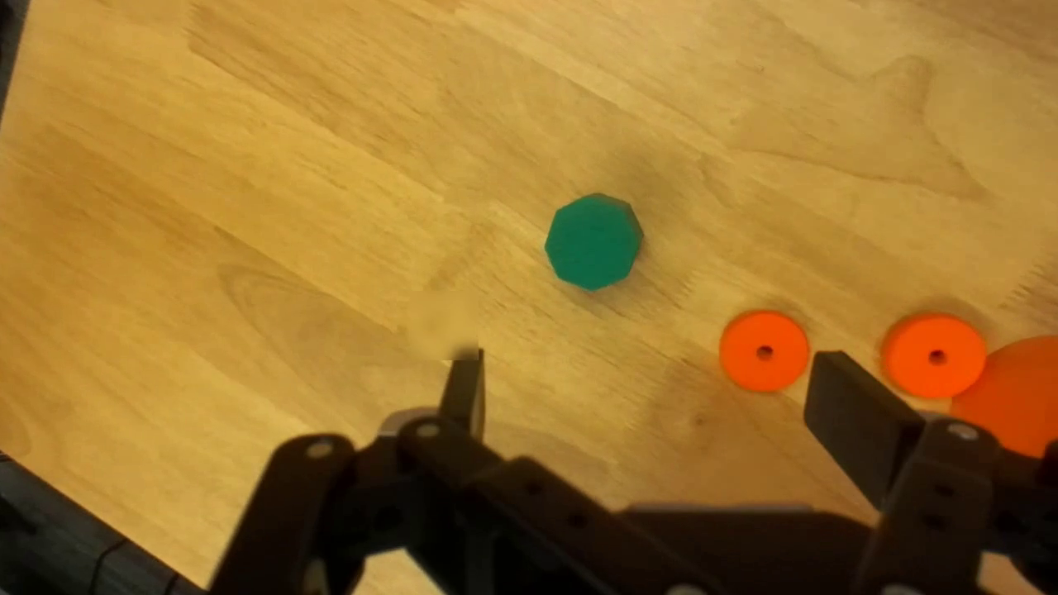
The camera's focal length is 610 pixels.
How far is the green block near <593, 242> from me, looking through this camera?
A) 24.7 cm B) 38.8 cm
A) 24.7 cm
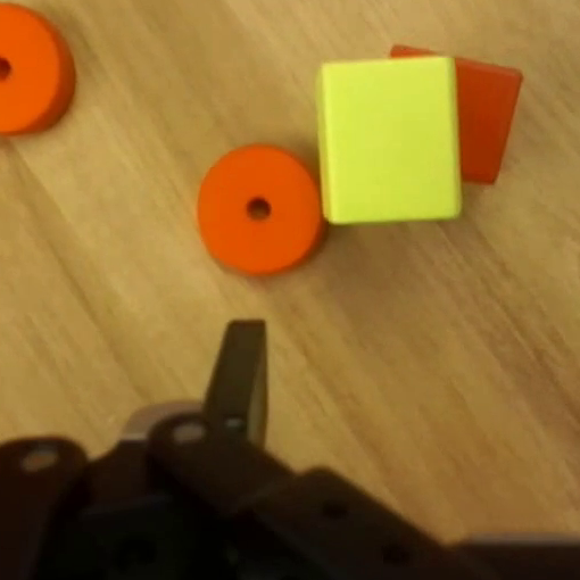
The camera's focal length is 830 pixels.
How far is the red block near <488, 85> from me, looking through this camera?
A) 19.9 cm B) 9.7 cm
A) 19.9 cm
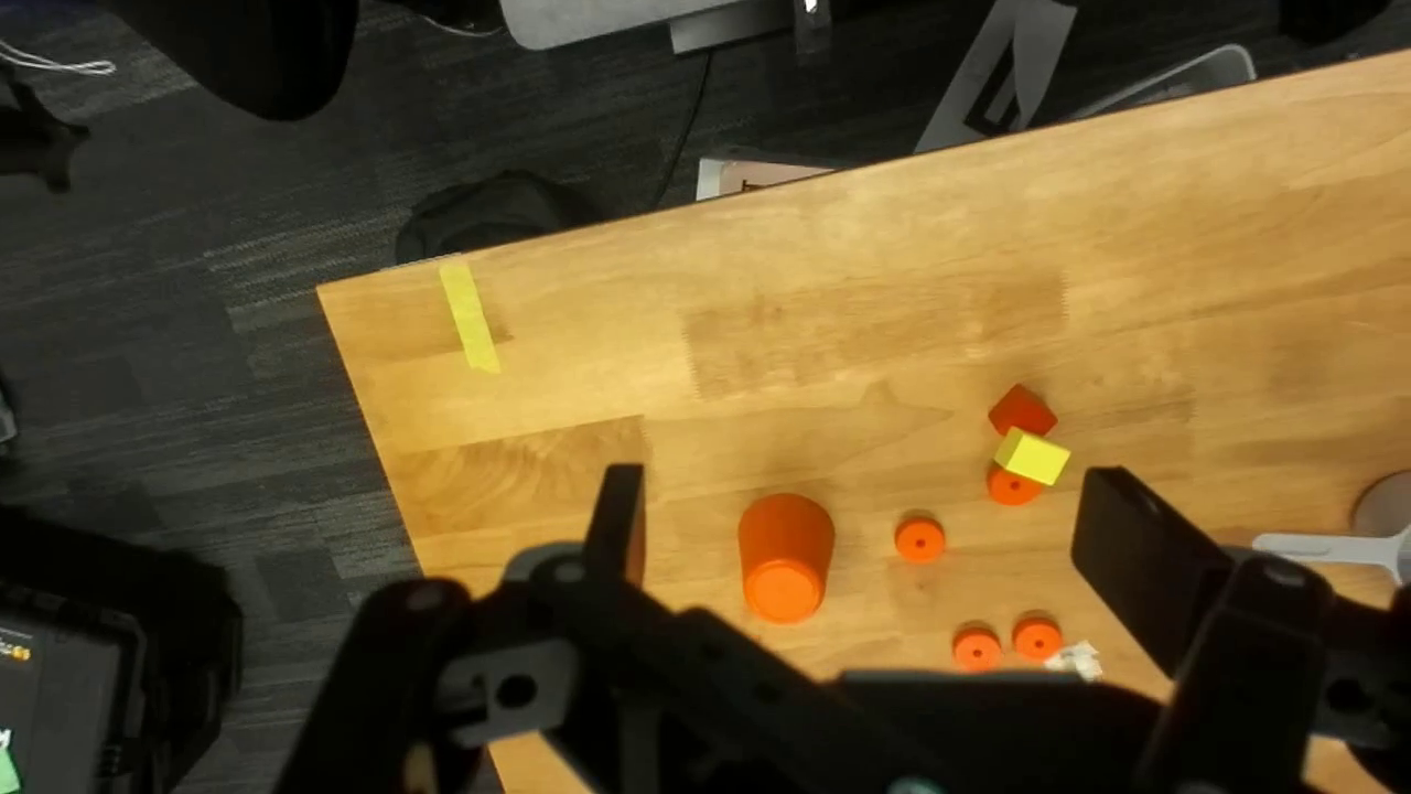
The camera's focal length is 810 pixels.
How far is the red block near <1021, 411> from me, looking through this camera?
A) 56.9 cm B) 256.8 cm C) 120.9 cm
A) 56.9 cm
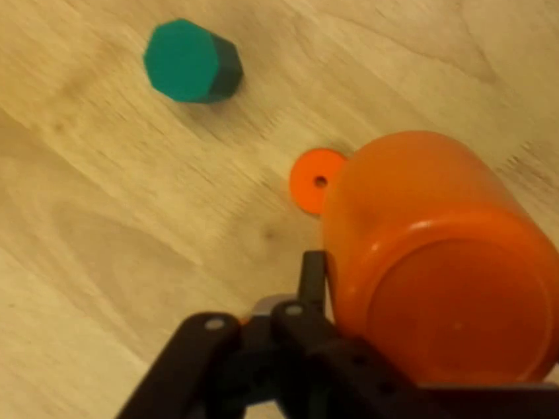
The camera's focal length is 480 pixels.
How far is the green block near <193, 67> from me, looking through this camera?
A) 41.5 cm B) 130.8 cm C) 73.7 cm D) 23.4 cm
D) 23.4 cm
